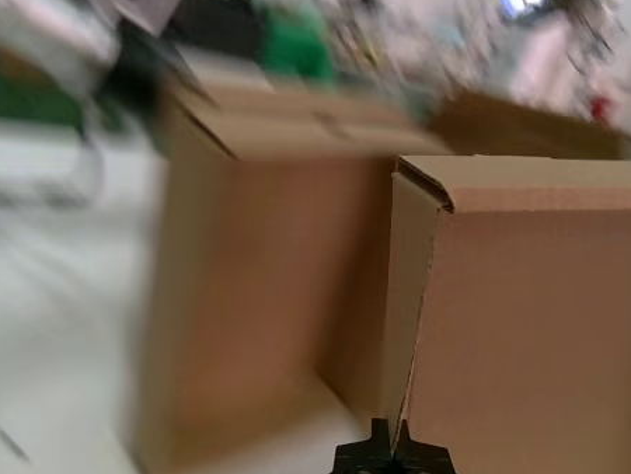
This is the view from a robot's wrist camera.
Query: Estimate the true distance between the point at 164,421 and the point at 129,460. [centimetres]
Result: ~4.4cm.
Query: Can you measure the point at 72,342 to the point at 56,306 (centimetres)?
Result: ~5.5cm.
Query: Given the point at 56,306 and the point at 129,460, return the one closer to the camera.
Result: The point at 129,460.
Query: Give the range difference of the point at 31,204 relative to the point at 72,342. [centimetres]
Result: ~19.4cm.
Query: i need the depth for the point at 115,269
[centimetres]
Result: ~59.0cm.
